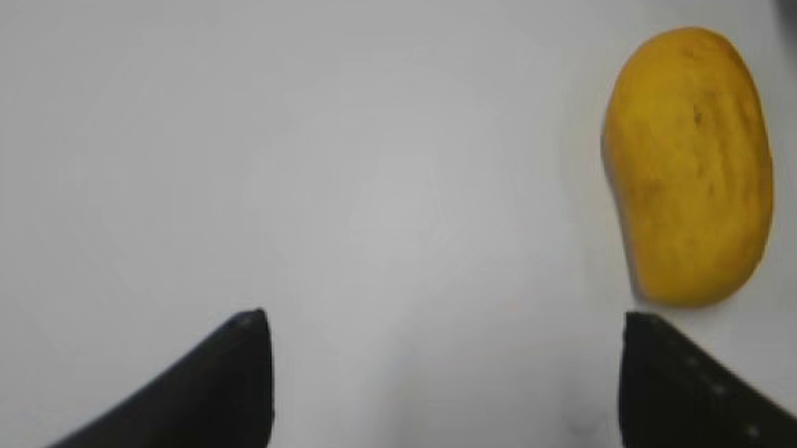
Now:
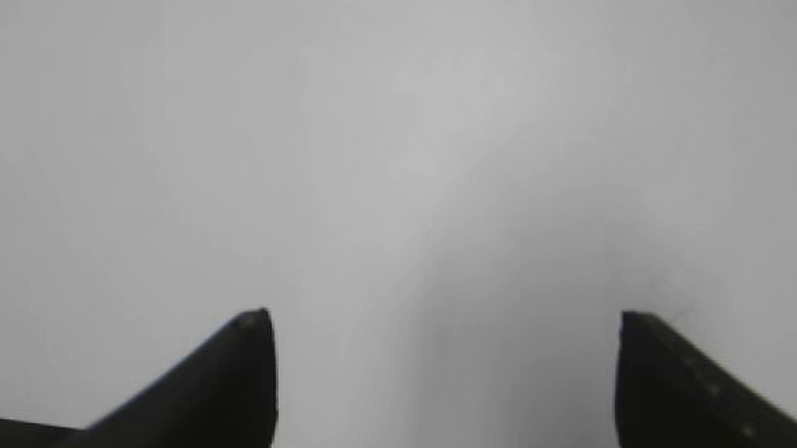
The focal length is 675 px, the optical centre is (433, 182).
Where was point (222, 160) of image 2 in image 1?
[88, 290]
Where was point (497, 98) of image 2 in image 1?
[383, 198]
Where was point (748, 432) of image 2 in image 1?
on the gripper
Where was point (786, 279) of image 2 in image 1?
hidden
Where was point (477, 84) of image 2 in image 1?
[362, 186]
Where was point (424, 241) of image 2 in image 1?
[314, 358]
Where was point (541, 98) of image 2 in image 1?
[428, 195]
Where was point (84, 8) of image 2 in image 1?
out of view
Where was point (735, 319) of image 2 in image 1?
hidden
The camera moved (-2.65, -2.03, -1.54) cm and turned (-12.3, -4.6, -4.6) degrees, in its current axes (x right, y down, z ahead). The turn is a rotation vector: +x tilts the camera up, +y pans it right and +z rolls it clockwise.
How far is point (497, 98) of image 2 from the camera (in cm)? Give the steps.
Match in image 1: (383, 198)
Lens distortion: small
With the camera's turn undone = (383, 198) rotated by (12.3, 4.6, 4.6) degrees = (442, 50)
Parallax in x = 442 − 497 = -55 px
Pixels from centre = 442 − 433 = 9 px
Depth = (focal length × move right − pixels from centre × move ahead) ÷ parallax = (675 × (-2.65) − 9 × (-1.54)) ÷ (-55) = (-1788.75 − (-13.86)) ÷ (-55) = -1774.89 ÷ (-55) = 32.3 cm
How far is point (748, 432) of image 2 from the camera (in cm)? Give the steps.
Match in image 1: it moves with the camera, so can't triangulate
Depth ≈ 8.0 cm
